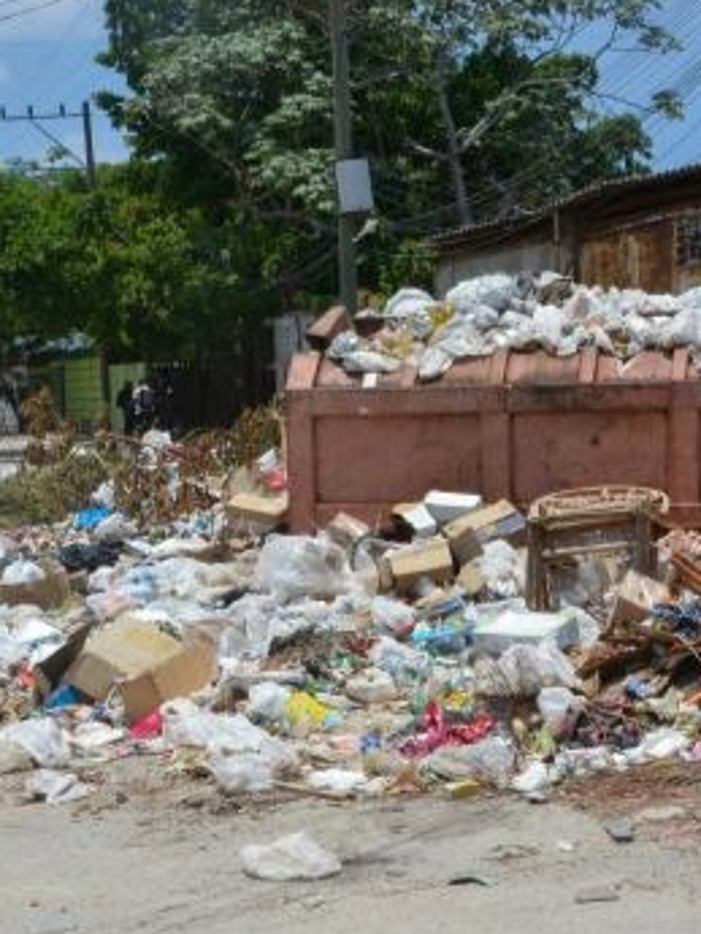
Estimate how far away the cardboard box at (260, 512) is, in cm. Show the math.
Edge pixels: (224, 511), (286, 514)
Actual size ~ 39.6 cm
Size in pixels = sqrt((286 - 224)**2 + (514 - 511)**2) = 62 px
Focal length ~ 1650 px
Distance = focal length * actual size / size in pixels = 1650 * 39.6 / 62 = 1053.9 cm
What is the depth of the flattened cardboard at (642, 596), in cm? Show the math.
Edge pixels: (610, 594), (669, 594)
Actual size ~ 26.5 cm
Size in pixels = 669 - 610 = 59 px
Distance = focal length * actual size / size in pixels = 1650 * 26.5 / 59 = 741.1 cm
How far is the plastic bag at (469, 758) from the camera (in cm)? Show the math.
Edge pixels: (420, 760), (516, 766)
Actual size ~ 35.6 cm
Size in pixels = sqrt((516 - 420)**2 + (766 - 760)**2) = 96 px
Distance = focal length * actual size / size in pixels = 1650 * 35.6 / 96 = 611.9 cm
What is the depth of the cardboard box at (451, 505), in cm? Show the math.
Edge pixels: (421, 499), (482, 505)
Actual size ~ 34.4 cm
Size in pixels = sqrt((482 - 421)**2 + (505 - 499)**2) = 61 px
Distance = focal length * actual size / size in pixels = 1650 * 34.4 / 61 = 930.5 cm
